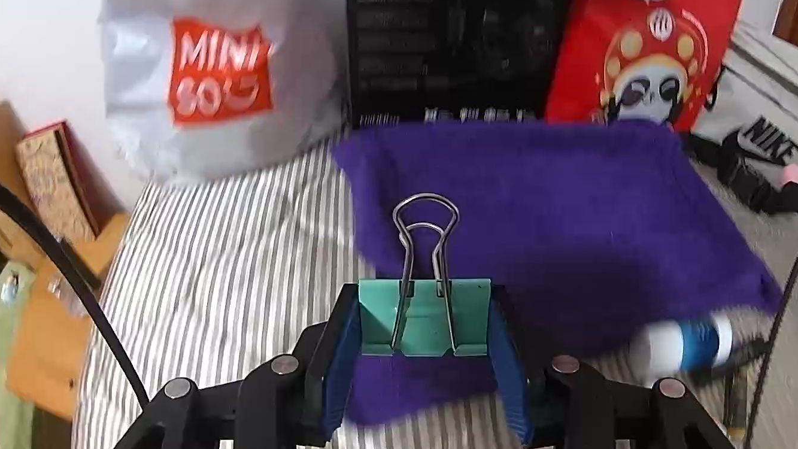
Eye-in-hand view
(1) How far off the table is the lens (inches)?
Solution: 8.8 inches
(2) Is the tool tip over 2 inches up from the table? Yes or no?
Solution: yes
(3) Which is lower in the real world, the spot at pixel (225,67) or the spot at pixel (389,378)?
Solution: the spot at pixel (389,378)
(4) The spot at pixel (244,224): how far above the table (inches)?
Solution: 0.0 inches
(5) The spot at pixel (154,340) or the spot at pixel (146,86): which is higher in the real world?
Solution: the spot at pixel (146,86)
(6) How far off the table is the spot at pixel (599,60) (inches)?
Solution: 4.0 inches
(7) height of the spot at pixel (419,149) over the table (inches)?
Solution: 1.0 inches
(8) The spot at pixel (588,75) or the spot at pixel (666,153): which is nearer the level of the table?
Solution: the spot at pixel (666,153)
